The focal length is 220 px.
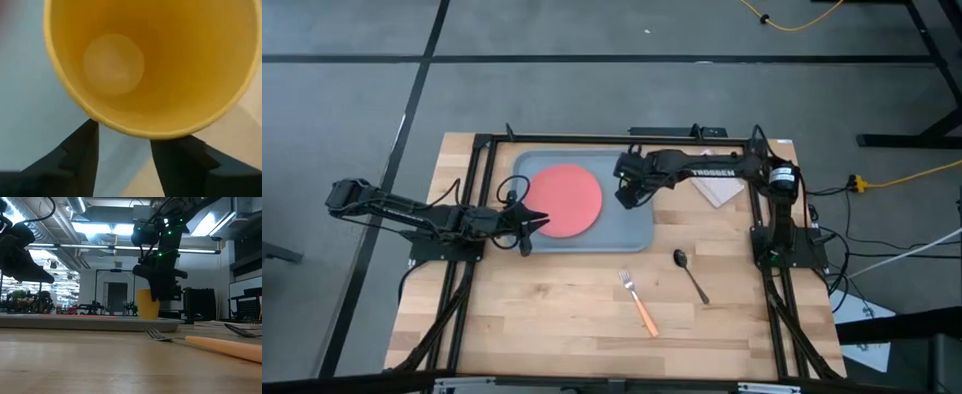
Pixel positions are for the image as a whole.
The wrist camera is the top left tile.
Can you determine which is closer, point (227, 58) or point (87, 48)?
point (227, 58)

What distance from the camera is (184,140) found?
0.277 feet

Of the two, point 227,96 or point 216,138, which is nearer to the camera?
point 227,96

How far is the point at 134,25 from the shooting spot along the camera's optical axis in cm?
13.1

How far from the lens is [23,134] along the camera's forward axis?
15.1 centimetres

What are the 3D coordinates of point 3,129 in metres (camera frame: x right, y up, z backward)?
(-0.093, -0.023, -0.148)

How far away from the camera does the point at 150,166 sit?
0.171 m

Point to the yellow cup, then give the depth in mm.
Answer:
[154,48], 135 mm

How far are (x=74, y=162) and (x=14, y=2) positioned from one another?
147 mm

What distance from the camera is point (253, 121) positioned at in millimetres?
197

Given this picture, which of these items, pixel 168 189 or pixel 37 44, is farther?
pixel 37 44

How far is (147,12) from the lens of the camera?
0.116 meters

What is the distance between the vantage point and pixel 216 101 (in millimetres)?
77

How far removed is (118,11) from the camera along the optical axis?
0.395 ft

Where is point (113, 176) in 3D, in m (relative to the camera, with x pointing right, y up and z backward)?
(-0.014, -0.059, -0.164)

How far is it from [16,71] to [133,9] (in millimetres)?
97

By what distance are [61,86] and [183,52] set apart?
9.4 centimetres
